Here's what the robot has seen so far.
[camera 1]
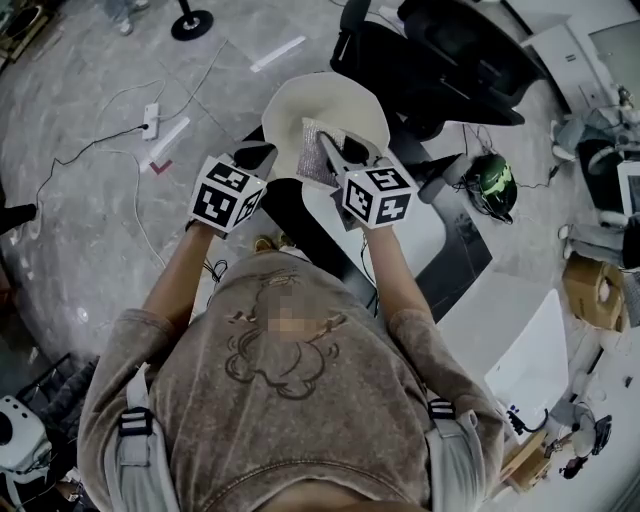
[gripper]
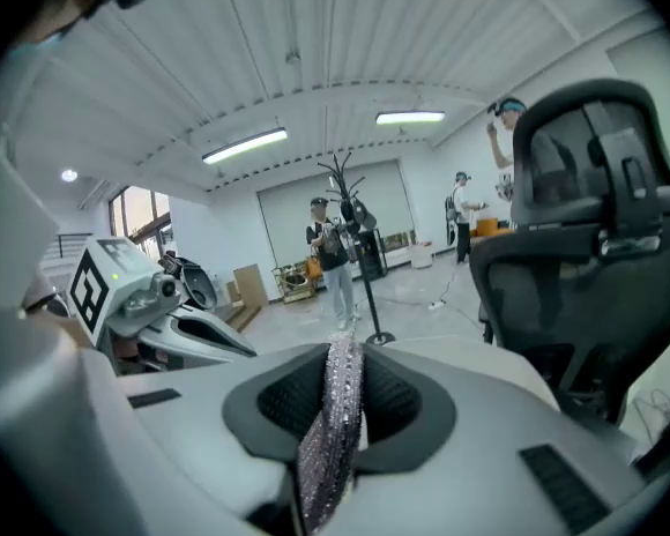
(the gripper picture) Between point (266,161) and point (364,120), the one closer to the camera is point (364,120).
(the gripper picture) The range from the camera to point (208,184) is 3.18 m.
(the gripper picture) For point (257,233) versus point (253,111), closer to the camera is point (253,111).
